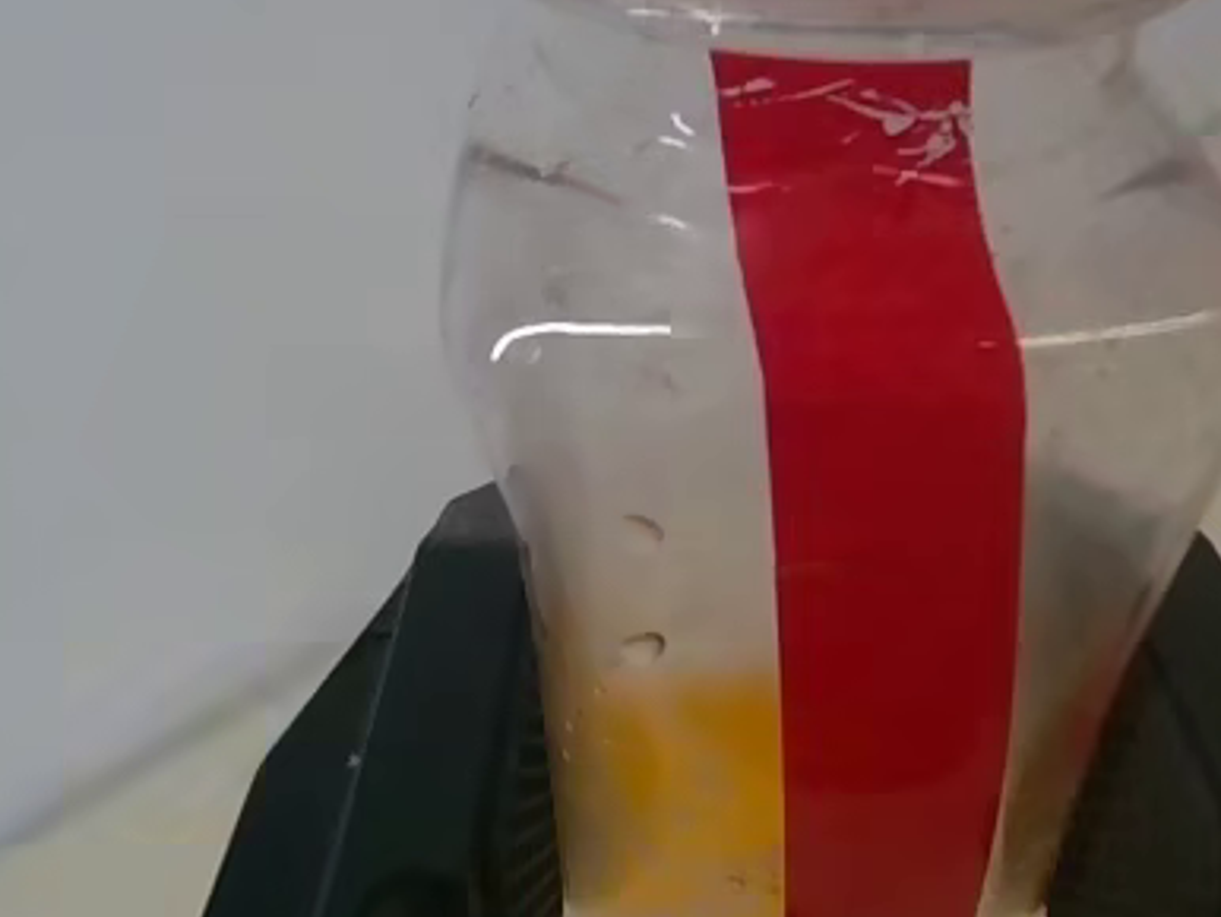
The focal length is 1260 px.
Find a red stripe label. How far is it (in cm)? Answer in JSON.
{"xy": [941, 469], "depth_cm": 6.2}
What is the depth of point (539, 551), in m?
0.07
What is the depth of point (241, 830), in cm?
6.2
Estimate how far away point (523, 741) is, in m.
0.07
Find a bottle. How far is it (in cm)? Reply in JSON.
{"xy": [884, 570], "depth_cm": 6.2}
